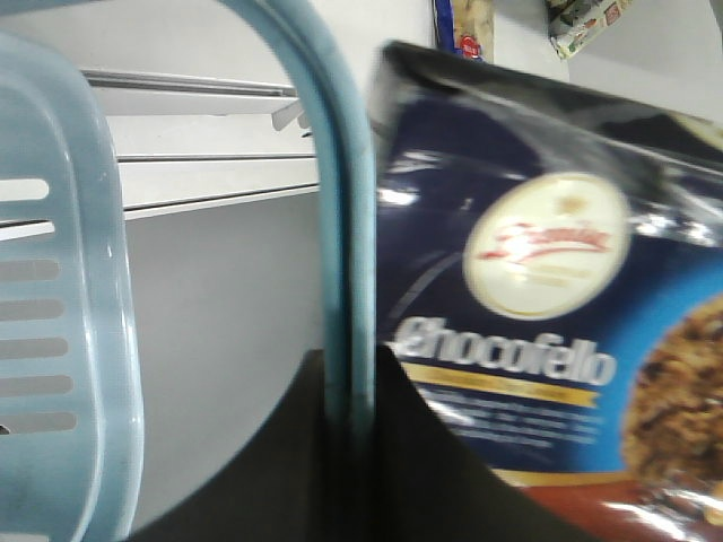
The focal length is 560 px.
point [663, 401] z distance from camera:
160 mm
point [95, 151] distance from lens:
238 mm
point [659, 31] camera range:
1198 mm
viewer distance to point [669, 360]:
154 mm
point [588, 55] distance from viewpoint:
1273 mm
camera depth of point [645, 478]:
167 mm
camera depth of point [336, 162]:
94 mm
